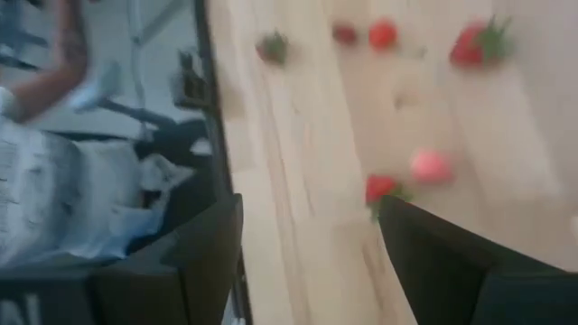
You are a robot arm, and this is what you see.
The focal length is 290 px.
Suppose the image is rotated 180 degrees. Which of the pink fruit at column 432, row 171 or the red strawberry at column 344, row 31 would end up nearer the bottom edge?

The red strawberry.

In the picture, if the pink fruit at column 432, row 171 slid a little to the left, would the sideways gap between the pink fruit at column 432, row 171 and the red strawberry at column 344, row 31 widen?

No.

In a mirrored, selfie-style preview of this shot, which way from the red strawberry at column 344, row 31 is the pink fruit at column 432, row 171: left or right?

Left.

